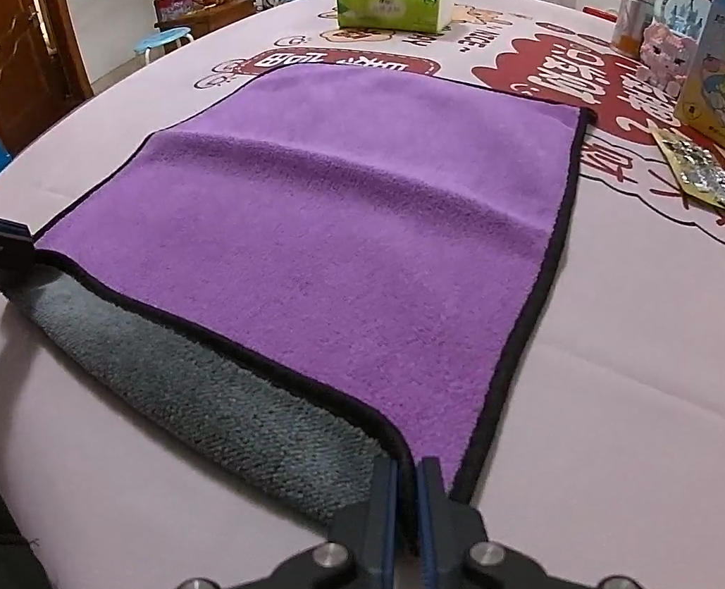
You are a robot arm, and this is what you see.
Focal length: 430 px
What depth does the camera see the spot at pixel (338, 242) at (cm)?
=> 20.8
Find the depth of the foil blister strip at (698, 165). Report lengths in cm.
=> 26.6
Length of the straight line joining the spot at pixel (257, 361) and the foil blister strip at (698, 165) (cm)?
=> 35.9
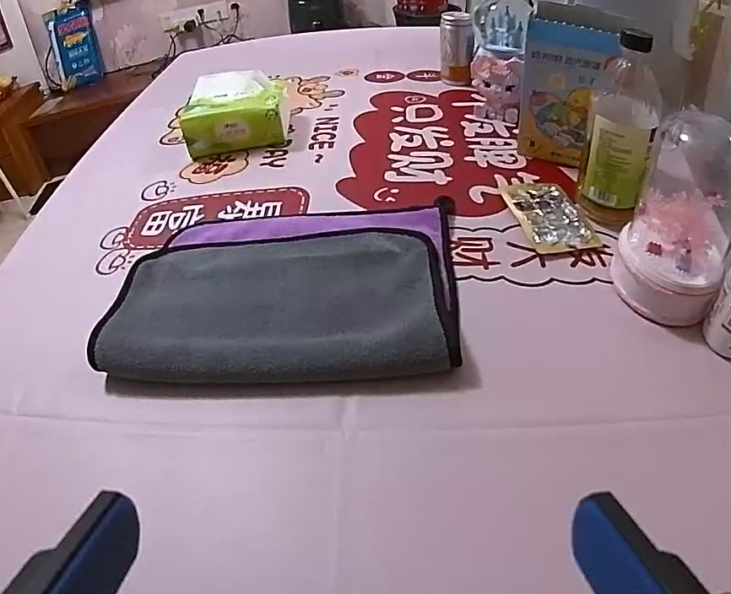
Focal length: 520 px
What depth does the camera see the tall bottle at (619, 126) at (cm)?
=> 42.1
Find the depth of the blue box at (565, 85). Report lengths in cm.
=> 51.1
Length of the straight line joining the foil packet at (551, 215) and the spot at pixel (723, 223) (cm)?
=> 18.4
